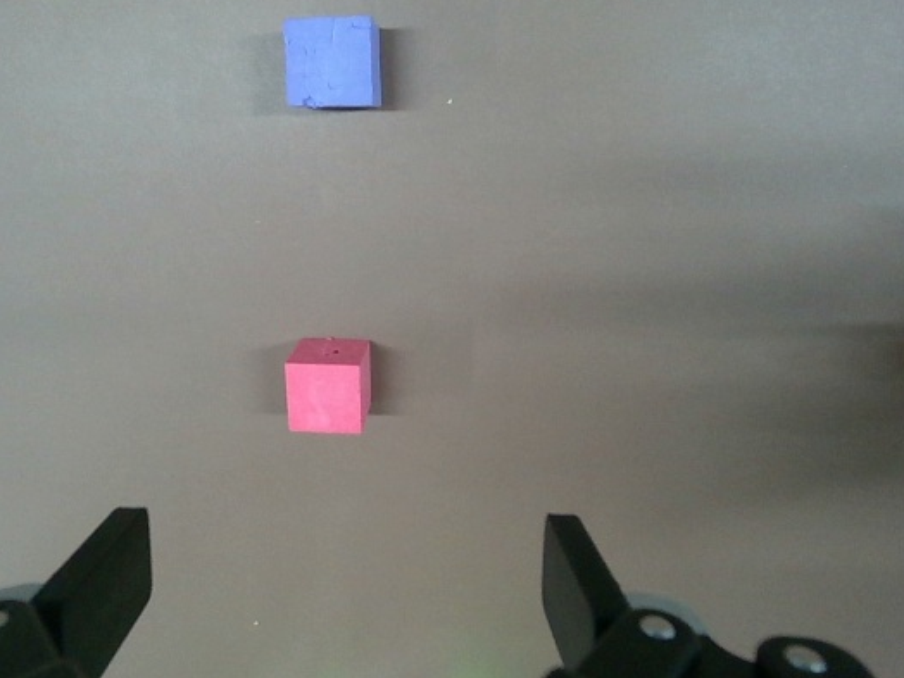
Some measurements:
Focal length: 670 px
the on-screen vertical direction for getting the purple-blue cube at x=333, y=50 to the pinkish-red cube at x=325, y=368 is down
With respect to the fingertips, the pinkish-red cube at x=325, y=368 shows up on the left side of the frame.
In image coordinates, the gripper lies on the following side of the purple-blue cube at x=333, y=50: right.
